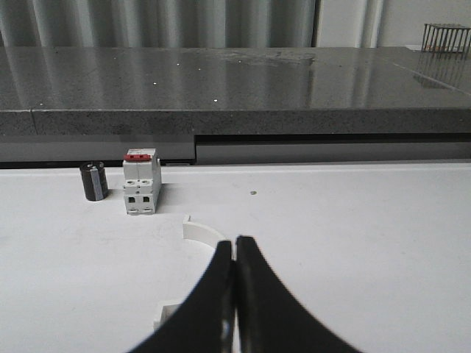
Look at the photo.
How long is the dark cylinder from one end to the other, in metres?
=> Roughly 0.051 metres.
